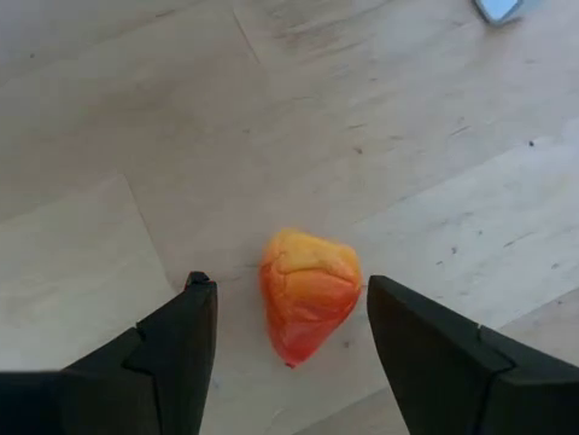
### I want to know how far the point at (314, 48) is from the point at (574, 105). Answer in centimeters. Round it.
9 cm.

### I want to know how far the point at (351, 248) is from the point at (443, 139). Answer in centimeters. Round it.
5 cm.

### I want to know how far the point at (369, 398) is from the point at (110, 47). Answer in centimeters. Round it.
14 cm.

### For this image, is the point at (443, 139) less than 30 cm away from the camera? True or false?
True.

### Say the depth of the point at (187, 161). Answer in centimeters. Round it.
12 cm.

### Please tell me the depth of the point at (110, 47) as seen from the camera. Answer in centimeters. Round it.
13 cm.

